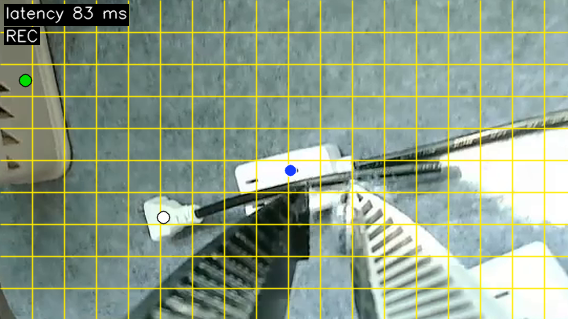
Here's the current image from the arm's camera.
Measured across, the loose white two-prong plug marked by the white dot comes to 0.8 inches.
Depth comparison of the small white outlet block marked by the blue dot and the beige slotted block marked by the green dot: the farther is the beige slotted block.
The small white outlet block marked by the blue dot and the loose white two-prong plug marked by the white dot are 3.3 inches apart.
